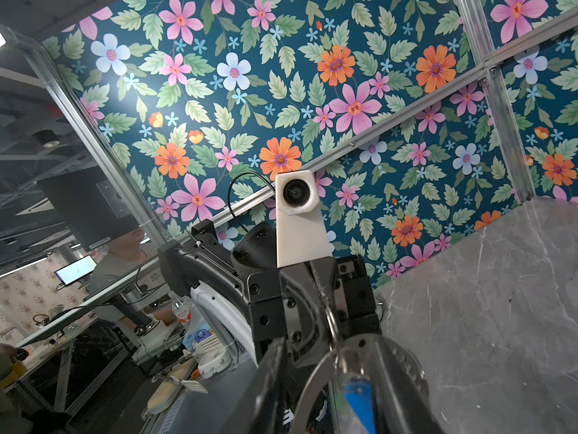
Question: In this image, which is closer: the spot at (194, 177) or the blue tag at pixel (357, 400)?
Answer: blue tag at pixel (357, 400)

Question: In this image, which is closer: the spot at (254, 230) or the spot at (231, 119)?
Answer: spot at (254, 230)

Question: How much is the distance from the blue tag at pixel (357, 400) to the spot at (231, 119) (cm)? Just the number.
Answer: 71.2

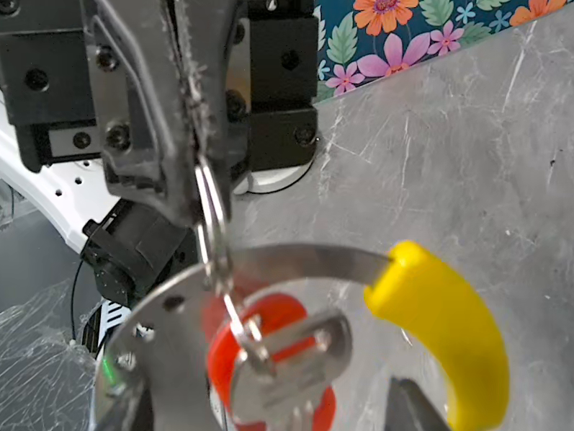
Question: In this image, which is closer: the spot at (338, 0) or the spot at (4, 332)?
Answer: spot at (4, 332)

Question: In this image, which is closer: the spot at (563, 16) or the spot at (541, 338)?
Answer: spot at (541, 338)

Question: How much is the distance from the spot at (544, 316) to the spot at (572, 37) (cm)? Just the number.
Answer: 41.2

